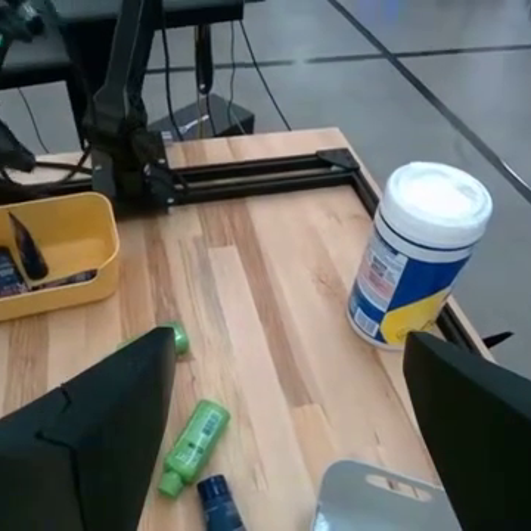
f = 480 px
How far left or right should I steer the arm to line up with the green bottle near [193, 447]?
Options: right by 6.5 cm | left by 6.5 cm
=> left by 6.5 cm
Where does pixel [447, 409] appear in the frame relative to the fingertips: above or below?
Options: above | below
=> below
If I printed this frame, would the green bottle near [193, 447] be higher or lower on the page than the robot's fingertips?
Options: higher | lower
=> lower
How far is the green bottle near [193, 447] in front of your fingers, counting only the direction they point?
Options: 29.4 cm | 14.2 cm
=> 29.4 cm
